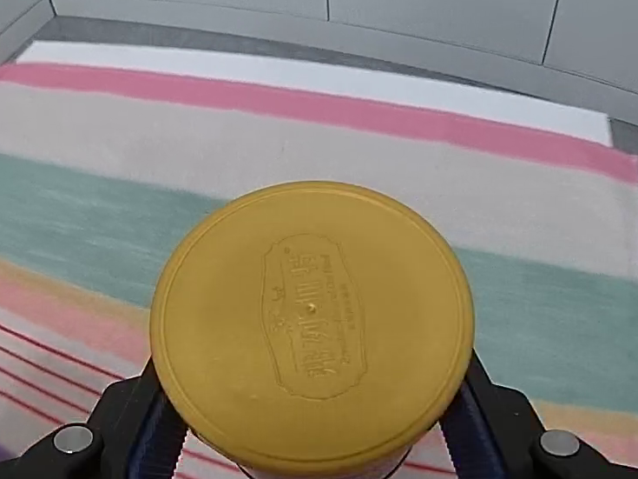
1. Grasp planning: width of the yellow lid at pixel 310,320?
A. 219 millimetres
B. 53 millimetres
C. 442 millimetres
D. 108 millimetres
B
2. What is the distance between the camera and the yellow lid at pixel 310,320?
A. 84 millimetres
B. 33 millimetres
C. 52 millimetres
A
